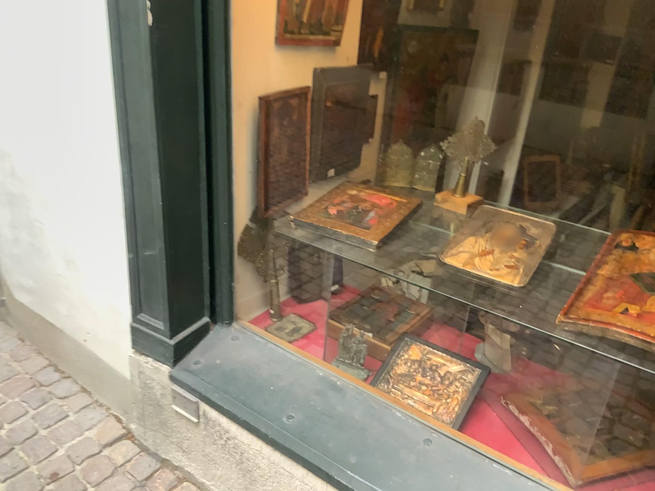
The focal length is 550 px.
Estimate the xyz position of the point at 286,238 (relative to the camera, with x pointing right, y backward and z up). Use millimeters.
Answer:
(-119, -1831, 27)

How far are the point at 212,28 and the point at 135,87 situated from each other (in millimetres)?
248

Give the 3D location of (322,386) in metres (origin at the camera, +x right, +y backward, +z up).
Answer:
(0.00, -1.53, -0.39)

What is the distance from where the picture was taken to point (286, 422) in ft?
4.71

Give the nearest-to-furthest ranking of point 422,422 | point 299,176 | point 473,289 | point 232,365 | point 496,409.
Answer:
point 473,289 → point 422,422 → point 496,409 → point 232,365 → point 299,176

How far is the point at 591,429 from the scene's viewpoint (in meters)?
1.17

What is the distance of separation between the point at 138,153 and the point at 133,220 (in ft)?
0.69

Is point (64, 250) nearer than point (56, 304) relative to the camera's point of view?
Yes

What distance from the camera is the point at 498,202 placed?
112 cm

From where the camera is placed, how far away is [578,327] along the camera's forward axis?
111 cm

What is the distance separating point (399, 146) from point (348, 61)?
643 millimetres

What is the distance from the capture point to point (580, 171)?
0.99 metres

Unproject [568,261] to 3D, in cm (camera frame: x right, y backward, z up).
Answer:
(48, -107, -3)

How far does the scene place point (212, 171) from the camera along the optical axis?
1528mm

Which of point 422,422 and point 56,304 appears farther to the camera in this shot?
point 56,304

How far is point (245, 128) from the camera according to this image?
1.55 metres

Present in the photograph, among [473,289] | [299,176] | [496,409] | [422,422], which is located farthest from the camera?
[299,176]

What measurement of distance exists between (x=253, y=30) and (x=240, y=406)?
102 cm

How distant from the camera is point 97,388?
208 centimetres

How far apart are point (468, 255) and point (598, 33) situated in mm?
629

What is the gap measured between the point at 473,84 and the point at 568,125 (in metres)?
0.21

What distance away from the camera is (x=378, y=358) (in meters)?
1.63

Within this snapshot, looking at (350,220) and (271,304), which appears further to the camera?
(271,304)
